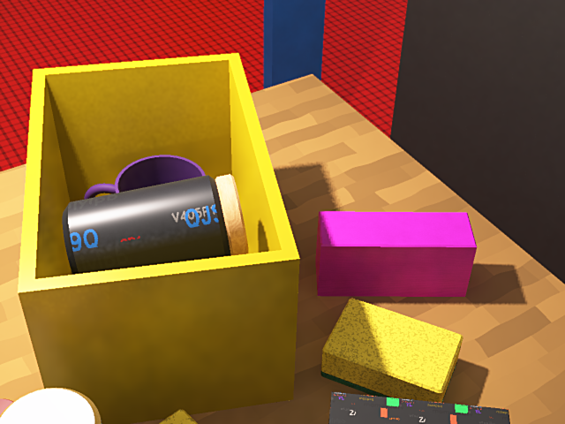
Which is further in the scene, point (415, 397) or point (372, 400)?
point (415, 397)

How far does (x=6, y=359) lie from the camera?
73.9cm

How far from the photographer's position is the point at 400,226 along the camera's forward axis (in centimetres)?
77.9

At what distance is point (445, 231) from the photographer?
2.542ft

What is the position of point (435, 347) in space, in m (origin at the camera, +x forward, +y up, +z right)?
(0.710, -0.117, 0.133)

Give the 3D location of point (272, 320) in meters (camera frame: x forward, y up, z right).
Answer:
(0.638, -0.084, -0.008)

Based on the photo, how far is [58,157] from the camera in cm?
82.4

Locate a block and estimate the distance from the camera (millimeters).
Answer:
[394, 253], 766 millimeters

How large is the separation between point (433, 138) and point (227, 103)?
18.04 inches

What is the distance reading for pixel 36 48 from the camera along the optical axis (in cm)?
289.6

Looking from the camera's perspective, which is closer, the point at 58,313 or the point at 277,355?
the point at 58,313

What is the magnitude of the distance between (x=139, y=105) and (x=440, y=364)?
388mm

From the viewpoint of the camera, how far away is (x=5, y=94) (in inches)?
104.93

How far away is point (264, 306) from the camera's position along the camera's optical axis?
626mm

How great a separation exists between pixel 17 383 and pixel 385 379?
1.052 feet

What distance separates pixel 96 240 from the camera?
0.64 meters

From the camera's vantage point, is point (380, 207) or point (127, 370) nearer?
point (127, 370)

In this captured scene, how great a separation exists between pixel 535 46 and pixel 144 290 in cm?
60.9
